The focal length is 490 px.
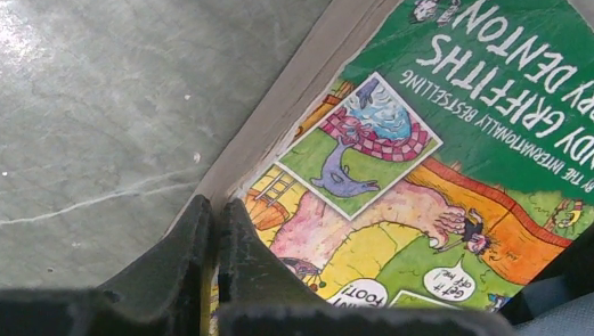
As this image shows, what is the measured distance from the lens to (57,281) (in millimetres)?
173

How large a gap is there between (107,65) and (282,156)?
0.190 ft

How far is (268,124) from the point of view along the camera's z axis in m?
0.15

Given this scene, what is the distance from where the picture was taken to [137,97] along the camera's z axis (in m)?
0.15

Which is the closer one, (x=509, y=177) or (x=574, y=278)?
(x=509, y=177)

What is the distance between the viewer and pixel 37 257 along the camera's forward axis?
16.6cm

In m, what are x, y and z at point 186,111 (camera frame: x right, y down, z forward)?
(-0.035, -0.018, 0.153)

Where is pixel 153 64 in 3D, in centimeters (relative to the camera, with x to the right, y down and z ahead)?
(-4.3, -3.1, 14.2)

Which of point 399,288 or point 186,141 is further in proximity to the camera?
point 399,288

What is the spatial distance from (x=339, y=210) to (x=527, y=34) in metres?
0.07

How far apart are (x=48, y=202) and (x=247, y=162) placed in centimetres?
6.9

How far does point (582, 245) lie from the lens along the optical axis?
0.747 feet

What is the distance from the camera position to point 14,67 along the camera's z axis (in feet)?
0.43

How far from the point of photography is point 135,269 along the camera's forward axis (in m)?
0.09

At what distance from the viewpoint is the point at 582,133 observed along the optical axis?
0.547 feet

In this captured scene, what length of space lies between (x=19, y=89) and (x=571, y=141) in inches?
6.77
